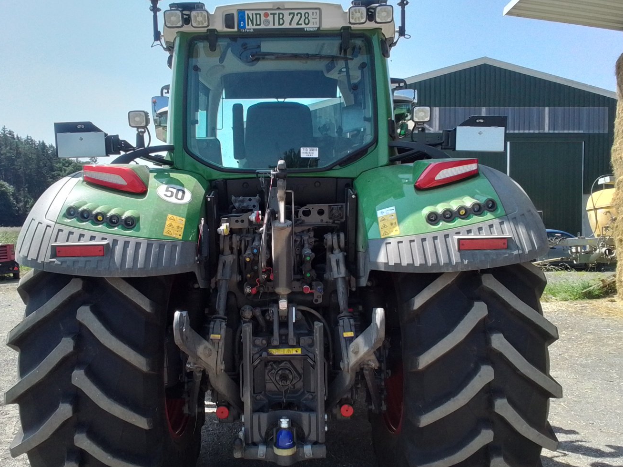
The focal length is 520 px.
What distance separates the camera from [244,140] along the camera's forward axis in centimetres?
301

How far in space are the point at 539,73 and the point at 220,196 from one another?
1966 centimetres

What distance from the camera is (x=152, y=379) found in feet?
7.04

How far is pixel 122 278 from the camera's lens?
6.92 feet

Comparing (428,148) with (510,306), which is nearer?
(510,306)

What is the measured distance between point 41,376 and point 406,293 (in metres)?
1.52

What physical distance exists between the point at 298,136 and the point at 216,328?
4.13 feet

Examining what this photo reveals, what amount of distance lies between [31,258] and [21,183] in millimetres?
64928

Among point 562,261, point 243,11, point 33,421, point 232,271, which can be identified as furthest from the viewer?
point 562,261

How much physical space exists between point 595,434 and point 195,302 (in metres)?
2.90

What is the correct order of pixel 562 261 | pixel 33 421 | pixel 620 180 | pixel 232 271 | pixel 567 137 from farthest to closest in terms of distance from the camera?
pixel 567 137, pixel 562 261, pixel 620 180, pixel 232 271, pixel 33 421

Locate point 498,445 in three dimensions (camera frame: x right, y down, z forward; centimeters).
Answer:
(76, 87, 216)

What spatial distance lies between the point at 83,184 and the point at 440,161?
5.25 ft

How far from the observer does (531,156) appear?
64.2 feet

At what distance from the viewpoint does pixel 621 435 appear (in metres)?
3.62

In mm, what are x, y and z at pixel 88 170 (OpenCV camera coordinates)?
(-996, -282, 2293)

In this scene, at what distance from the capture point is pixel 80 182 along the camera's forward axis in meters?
2.32

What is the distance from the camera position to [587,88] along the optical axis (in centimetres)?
1987

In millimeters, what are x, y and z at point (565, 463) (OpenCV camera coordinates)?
(1487, 1352, 3123)

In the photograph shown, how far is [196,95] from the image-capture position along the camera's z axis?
3.03 meters

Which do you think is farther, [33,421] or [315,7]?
[315,7]

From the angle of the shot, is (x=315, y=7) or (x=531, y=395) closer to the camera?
(x=531, y=395)

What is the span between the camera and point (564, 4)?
781 cm
